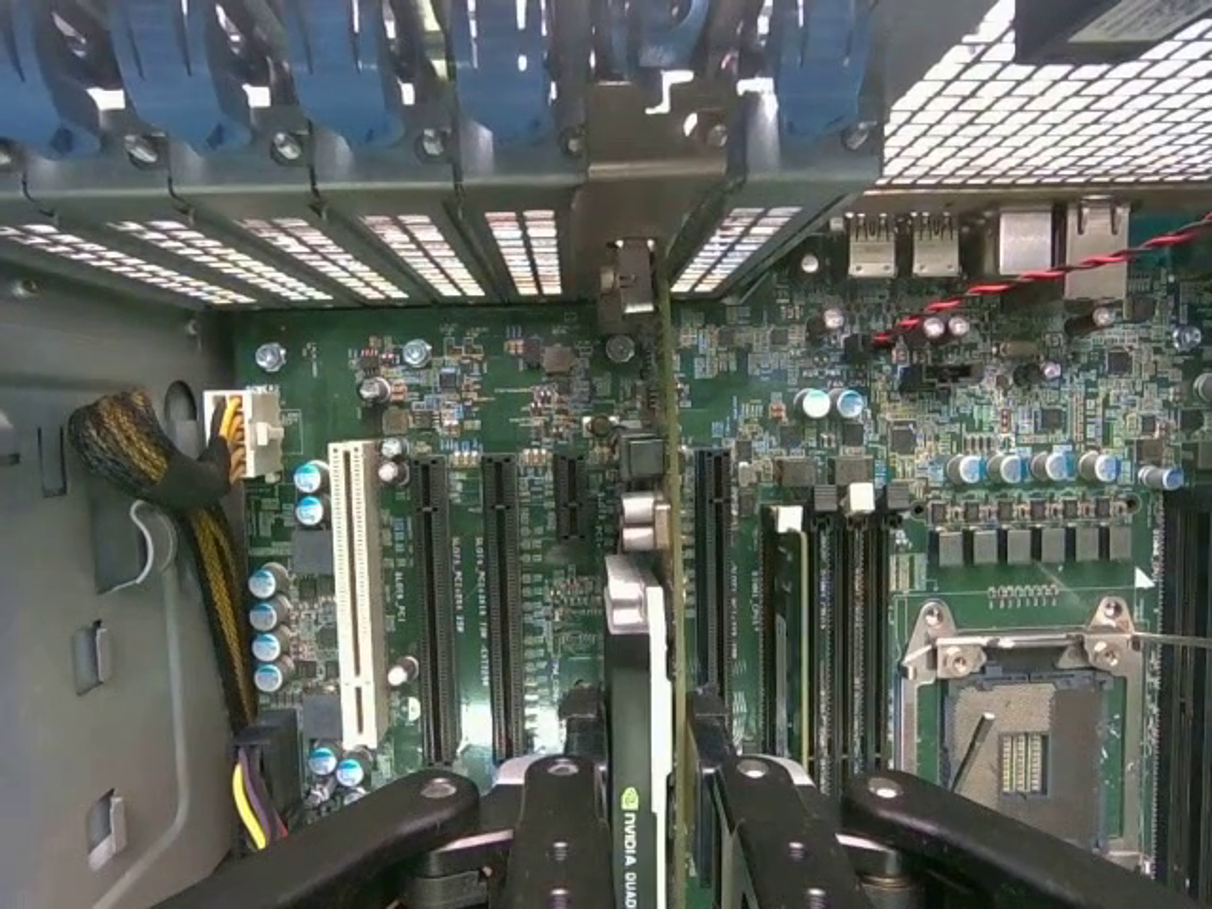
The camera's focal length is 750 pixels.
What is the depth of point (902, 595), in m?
0.22
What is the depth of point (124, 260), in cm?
14.3
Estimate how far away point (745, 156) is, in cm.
10.8
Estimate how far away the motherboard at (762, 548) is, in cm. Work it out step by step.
Actual span: about 27.6 cm
Edge pixels: (249, 531), (1165, 562)
Apparent span = sqrt((1165 - 249)^2 + (562 - 531)^2) = 917 px
Depth = focal length * actual span / apparent span = 750 * 27.6 / 917 = 22.6 cm
